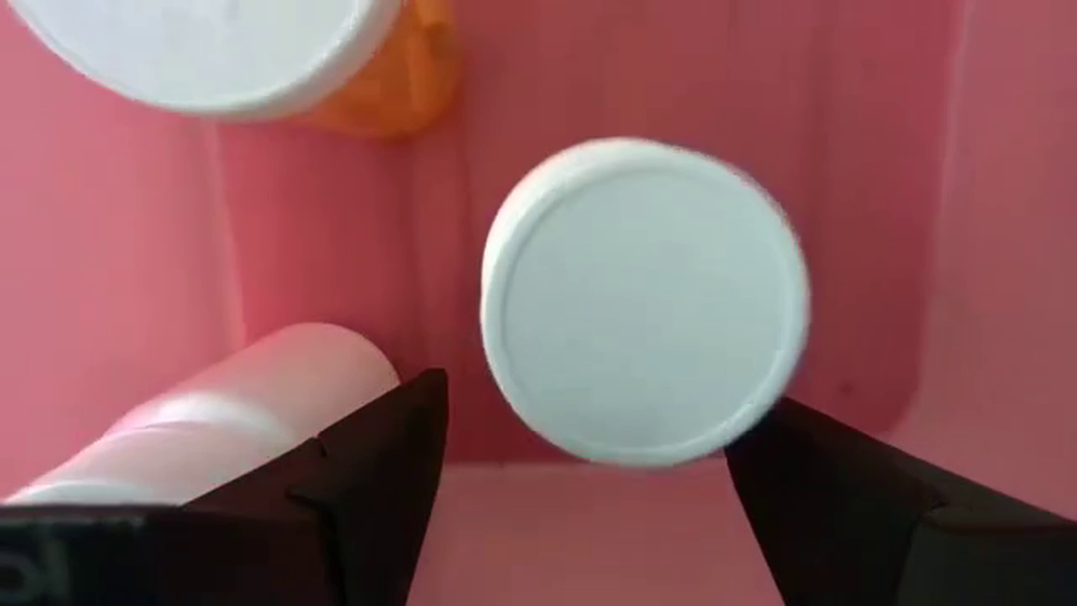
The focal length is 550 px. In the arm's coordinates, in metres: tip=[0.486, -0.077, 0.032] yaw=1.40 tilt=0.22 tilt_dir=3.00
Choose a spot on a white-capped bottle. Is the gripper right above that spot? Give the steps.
White-capped bottle: pixel (643, 300)
Spot straight below the gripper: (584, 370)
Gap right in the image ≈ 0.002 m
Gap up in the image ≈ 0.026 m
Image right, in the arm's axes = (cos(yaw), sin(yaw)) = (cos(1.40), sin(1.40)) = (0.170, 0.985)
Image up, in the arm's axes = (-sin(yaw), cos(yaw)) = (-0.985, 0.170)
Move = gap right * image right + gap up * image up = 0.002 * (0.170, 0.985) + 0.026 * (-0.985, 0.170) = (-0.025, 0.006) m
Target = tip + move = (0.486, -0.077) + (-0.025, 0.006) = (0.461, -0.071) m
Length of the move = sqrt((-0.025)^2 + 0.006^2) = 0.026 m
Lined up (within 0.02 m)? 0.026 >= 0.02, so no
